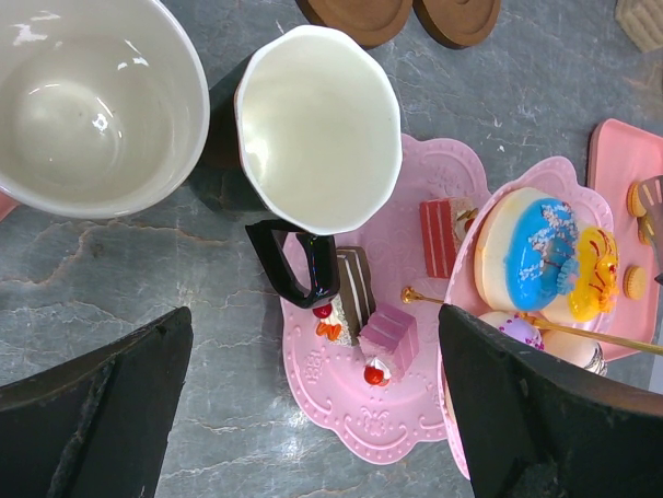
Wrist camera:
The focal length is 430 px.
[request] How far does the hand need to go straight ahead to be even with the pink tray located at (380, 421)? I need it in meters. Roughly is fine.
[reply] 0.05 meters
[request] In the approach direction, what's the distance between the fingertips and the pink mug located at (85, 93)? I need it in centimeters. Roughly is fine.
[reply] 13 centimeters
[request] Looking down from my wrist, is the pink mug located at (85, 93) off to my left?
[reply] yes
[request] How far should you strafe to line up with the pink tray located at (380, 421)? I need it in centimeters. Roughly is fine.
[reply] right: 5 centimeters
